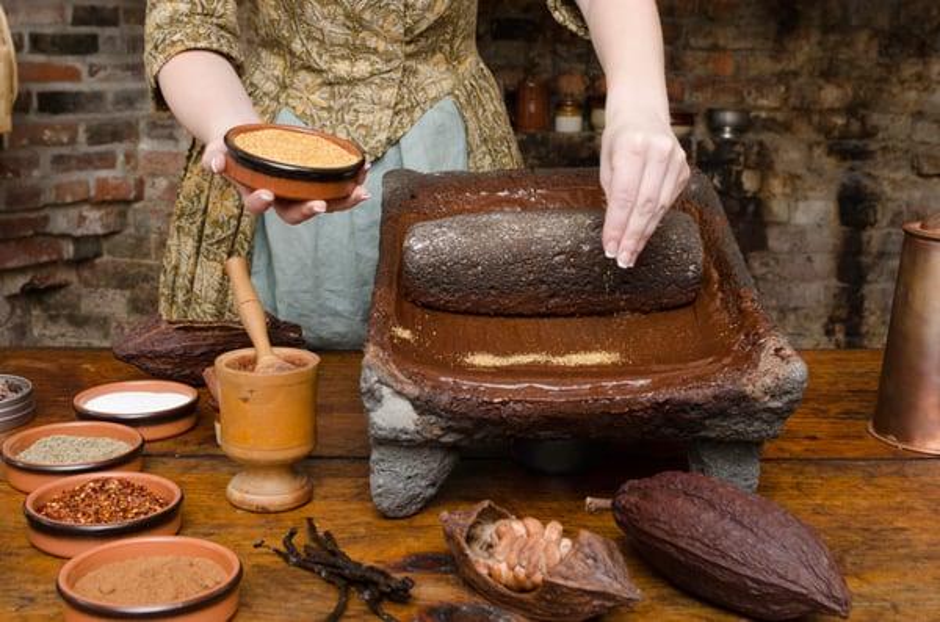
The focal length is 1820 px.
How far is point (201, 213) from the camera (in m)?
1.81
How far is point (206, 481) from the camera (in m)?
1.48
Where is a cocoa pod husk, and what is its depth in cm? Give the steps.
Position in the image: (191, 345)
Edges: (115, 353), (303, 334)
Size in pixels = √((303 − 115)² + (353 − 334)²) = 189 px
True size ≈ 17.0 cm
Depth = focal length × true size ÷ size in pixels = 1820 × 17.0 ÷ 189 = 163.7 cm
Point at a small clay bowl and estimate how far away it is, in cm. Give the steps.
Position in the image: (99, 533)
Edges: (27, 527), (182, 503)
Size in pixels = √((182 − 27)² + (527 − 503)²) = 157 px
True size ≈ 11.4 cm
Depth = focal length × true size ÷ size in pixels = 1820 × 11.4 ÷ 157 = 132.2 cm
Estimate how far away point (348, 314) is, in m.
1.82
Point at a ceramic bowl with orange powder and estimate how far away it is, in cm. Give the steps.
Position in the image: (292, 162)
Edges: (227, 151), (359, 171)
Size in pixels = √((359 − 227)² + (171 − 151)²) = 134 px
True size ≈ 10.8 cm
Depth = focal length × true size ÷ size in pixels = 1820 × 10.8 ÷ 134 = 146.7 cm
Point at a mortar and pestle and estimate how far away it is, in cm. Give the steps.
Position in the image: (265, 411)
Edges: (243, 257), (278, 511)
Size in pixels = √((278 − 243)² + (511 − 257)²) = 256 px
True size ≈ 19.8 cm
Depth = focal length × true size ÷ size in pixels = 1820 × 19.8 ÷ 256 = 140.8 cm
